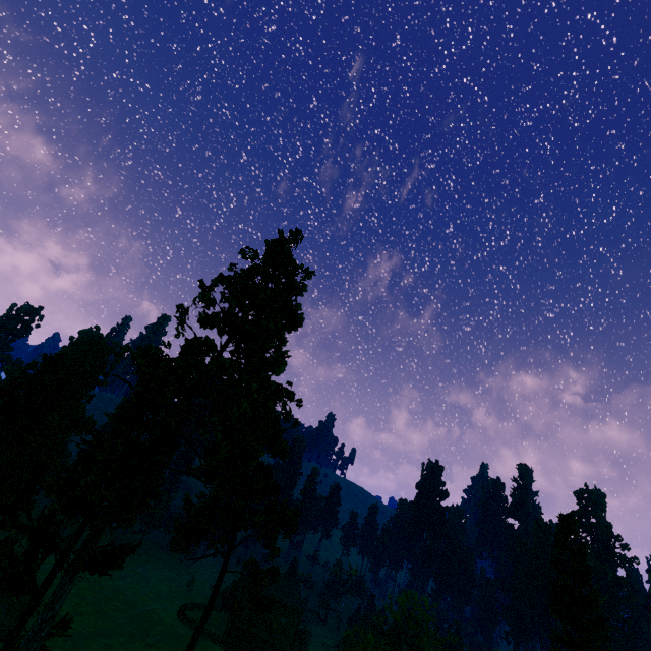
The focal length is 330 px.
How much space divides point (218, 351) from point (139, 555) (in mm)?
82641

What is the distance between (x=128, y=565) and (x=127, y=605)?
23.2 m

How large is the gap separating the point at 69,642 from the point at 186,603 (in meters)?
26.7

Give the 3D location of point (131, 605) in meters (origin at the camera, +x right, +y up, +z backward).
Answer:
(-33.23, -48.05, -55.81)

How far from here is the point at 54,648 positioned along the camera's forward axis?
38188mm

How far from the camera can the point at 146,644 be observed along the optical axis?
4494cm

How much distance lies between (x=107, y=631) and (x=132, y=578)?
2708 centimetres

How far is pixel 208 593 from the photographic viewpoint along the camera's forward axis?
75.5 m

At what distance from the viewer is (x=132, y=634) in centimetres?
4612

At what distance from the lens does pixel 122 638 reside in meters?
44.7

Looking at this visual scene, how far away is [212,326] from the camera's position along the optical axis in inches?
1110

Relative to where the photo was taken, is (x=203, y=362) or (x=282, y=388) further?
(x=282, y=388)

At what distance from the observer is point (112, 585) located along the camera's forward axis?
201 ft

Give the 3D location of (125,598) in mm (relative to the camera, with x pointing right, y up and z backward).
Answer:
(-35443, -48430, -57719)

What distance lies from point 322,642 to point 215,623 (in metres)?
26.6

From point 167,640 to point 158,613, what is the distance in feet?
26.3

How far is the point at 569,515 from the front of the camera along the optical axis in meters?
34.2

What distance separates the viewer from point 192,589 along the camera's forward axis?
74.4m

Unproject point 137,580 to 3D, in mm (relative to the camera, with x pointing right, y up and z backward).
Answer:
(-39386, -53476, -68312)
